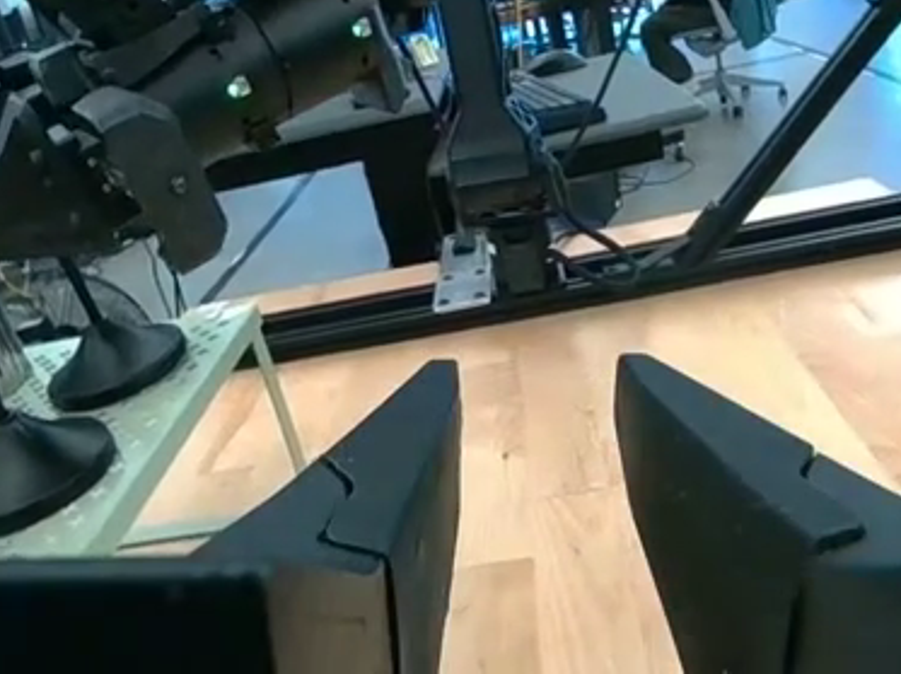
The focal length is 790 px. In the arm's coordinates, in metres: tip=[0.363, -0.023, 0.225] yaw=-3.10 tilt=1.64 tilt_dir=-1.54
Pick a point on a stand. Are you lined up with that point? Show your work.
Stand: pixel (18, 481)
Spot straight below the gripper: below the image
Error right in the image ≈ -0.194 m
Error up in the image ≈ 0.150 m
Image right, in the arm's axes = (cos(yaw), sin(yaw)) = (cos(-3.10), sin(-3.10)) = (-0.999, -0.042)
Image up, in the arm's axes = (-sin(yaw), cos(yaw)) = (0.042, -0.999)
Move = error right · image right + error up · image up = -0.194 · (-0.999, -0.042) + 0.150 · (0.042, -0.999) = (0.200, -0.142) m
Target = tip + move = (0.363, -0.023) + (0.200, -0.142) = (0.563, -0.165) m
Length of the move = √(0.200² + (-0.142)²) = 0.245 m
Lined up (within 0.02 m)? 0.245 ≥ 0.02, so no
